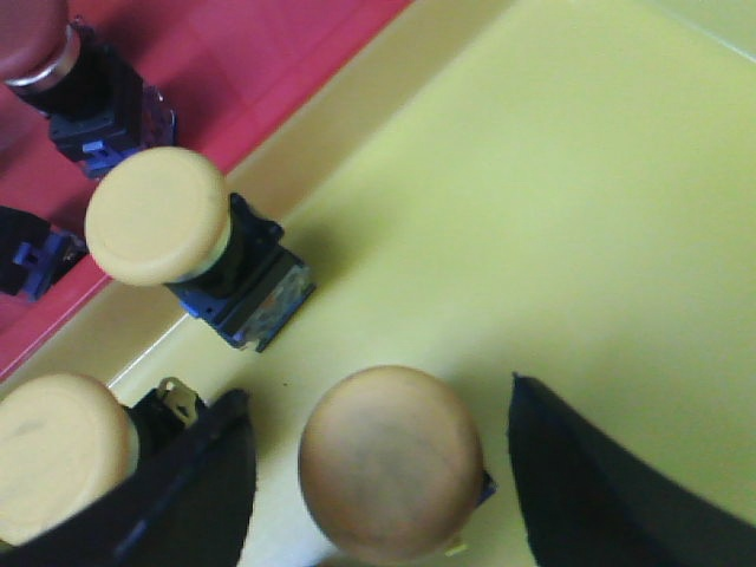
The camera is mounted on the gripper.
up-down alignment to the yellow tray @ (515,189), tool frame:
Up by 0.023 m.
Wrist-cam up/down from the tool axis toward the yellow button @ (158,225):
Up.
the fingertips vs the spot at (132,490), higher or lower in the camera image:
Higher.
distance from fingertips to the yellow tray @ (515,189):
0.126 m.
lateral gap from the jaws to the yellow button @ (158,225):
Left by 0.057 m.
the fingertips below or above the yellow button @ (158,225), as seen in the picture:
Below.
